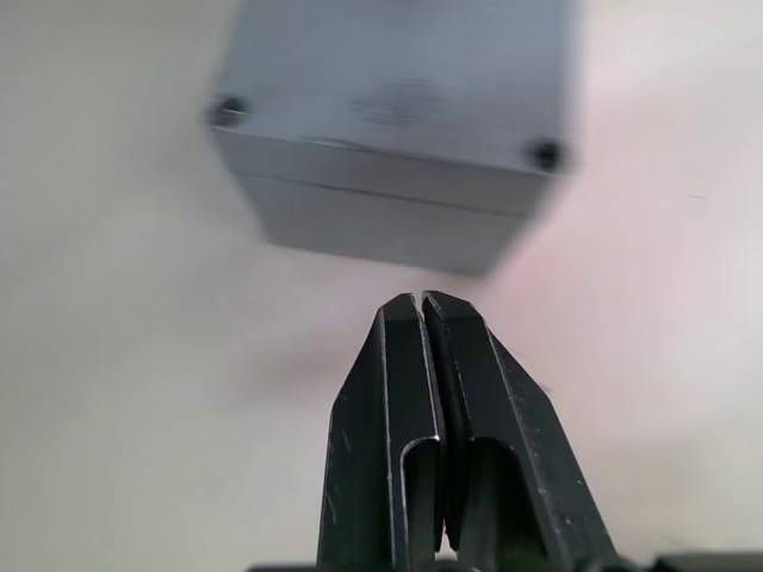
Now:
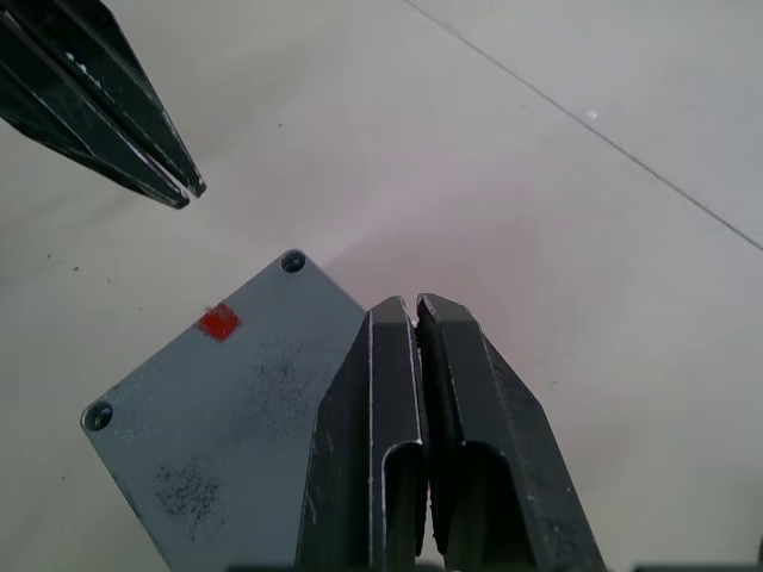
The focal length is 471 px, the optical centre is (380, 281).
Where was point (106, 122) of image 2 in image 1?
moved
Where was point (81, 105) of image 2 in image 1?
moved
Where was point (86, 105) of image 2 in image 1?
moved
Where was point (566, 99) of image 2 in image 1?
out of view
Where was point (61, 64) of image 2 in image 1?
moved
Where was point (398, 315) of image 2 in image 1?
on the gripper
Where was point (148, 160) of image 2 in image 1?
moved
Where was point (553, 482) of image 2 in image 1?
on the gripper
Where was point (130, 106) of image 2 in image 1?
moved
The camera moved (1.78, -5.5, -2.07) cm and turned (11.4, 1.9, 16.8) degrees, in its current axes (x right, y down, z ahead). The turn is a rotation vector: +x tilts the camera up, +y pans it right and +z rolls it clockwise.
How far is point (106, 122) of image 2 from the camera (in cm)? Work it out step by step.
Same point in image 1: it moved, so can't triangulate
Depth ~ 10.0 cm
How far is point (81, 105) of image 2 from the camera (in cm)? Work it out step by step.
Same point in image 1: it moved, so can't triangulate
Depth ~ 9.8 cm
